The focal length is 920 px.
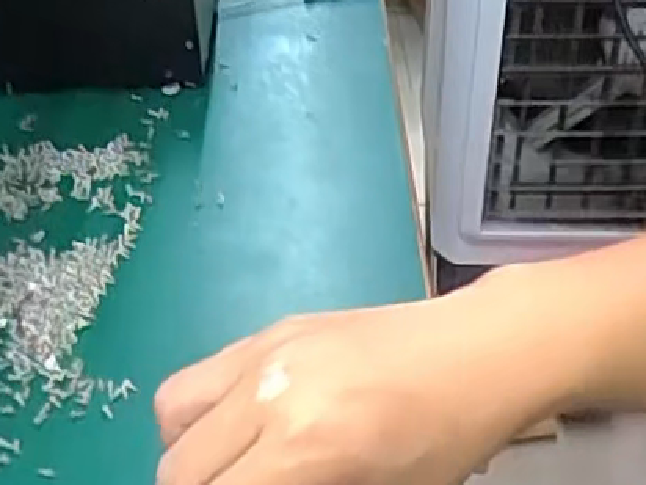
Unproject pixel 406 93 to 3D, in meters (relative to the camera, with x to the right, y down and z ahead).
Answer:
(0.150, -0.267, 1.626)

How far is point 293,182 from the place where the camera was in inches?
20.45

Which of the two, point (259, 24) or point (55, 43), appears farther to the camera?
point (259, 24)

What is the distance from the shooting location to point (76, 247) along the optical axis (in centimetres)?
48.5

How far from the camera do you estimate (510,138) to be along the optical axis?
33.12 inches

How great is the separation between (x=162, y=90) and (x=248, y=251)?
0.486ft

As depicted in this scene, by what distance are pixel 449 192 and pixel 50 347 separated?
0.53m

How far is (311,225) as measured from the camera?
49.7cm

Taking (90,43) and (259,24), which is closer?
(90,43)

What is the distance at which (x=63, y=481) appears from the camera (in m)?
0.40

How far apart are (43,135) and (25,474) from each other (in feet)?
0.71

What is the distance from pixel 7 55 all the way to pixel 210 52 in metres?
0.12

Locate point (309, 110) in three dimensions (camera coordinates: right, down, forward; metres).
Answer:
(-0.008, -0.079, 0.550)

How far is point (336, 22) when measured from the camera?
623 millimetres

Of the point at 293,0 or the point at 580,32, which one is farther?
the point at 580,32

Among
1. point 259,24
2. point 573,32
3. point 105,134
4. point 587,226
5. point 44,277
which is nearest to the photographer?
point 44,277

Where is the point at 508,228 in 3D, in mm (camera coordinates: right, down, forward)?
(185, -14, 911)

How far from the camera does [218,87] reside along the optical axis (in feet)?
1.88

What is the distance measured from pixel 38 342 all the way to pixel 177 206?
10.5 cm

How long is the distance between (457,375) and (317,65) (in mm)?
305

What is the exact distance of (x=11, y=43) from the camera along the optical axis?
547mm

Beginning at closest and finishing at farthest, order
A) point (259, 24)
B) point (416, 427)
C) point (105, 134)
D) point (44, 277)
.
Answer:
point (416, 427)
point (44, 277)
point (105, 134)
point (259, 24)

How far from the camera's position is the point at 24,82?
1.863ft
